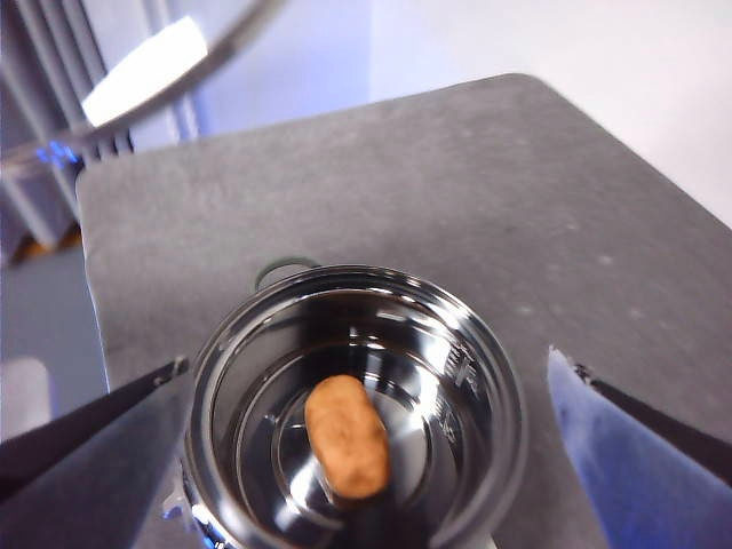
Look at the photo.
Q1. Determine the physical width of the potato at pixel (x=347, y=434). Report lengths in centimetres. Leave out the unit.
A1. 5.4

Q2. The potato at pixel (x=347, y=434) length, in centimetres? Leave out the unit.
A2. 9.2

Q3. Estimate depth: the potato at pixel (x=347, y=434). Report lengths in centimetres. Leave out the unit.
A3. 38.3

